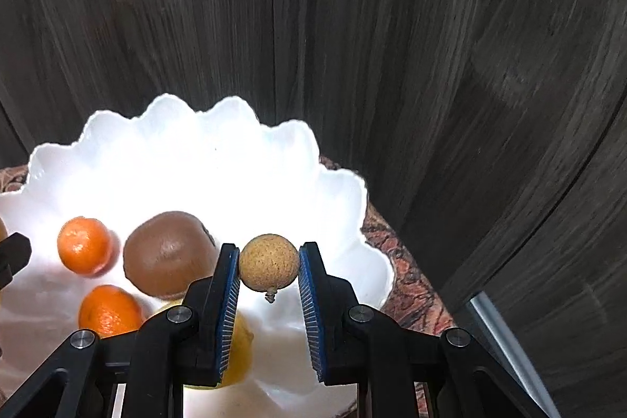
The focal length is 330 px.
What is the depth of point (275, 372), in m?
0.162
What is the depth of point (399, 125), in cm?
30.1
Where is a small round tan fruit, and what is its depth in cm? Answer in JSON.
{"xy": [268, 261], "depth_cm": 11.1}
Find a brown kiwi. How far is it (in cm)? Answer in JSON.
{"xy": [169, 258], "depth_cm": 17.9}
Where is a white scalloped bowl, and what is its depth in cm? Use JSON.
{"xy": [210, 141], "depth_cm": 26.4}
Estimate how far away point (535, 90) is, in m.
0.149
